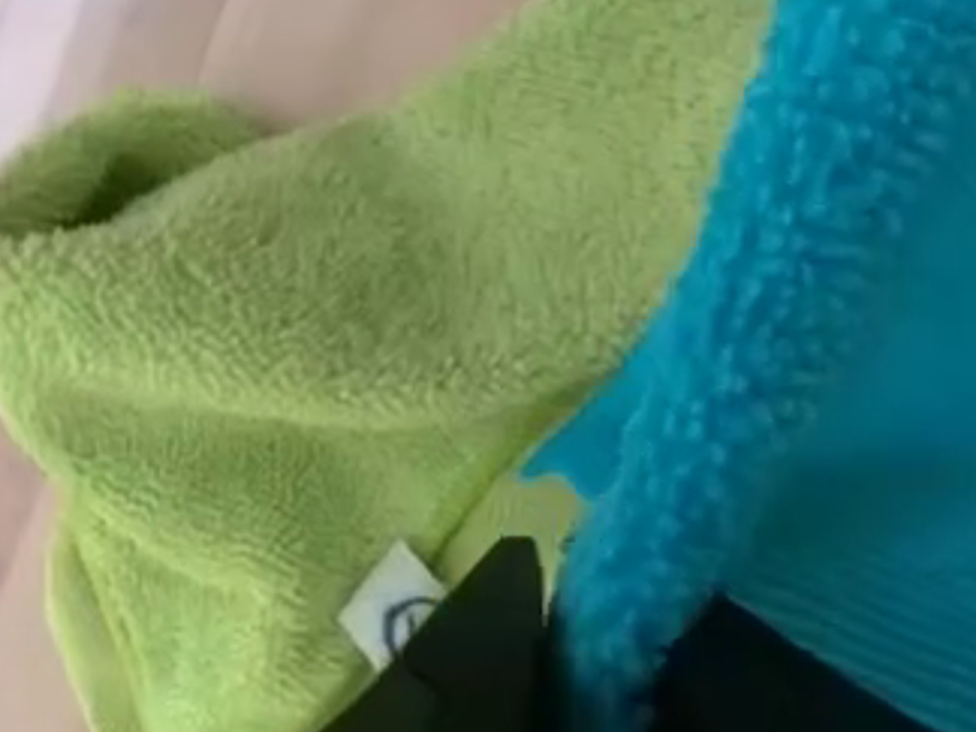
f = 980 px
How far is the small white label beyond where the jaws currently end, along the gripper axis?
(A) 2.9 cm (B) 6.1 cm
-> (B) 6.1 cm
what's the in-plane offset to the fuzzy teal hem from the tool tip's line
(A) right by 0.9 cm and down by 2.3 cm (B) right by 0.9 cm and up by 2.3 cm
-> (B) right by 0.9 cm and up by 2.3 cm
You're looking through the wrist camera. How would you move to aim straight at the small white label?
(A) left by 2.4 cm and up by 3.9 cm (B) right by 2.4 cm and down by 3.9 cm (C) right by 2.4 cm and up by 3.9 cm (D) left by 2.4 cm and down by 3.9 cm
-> (D) left by 2.4 cm and down by 3.9 cm
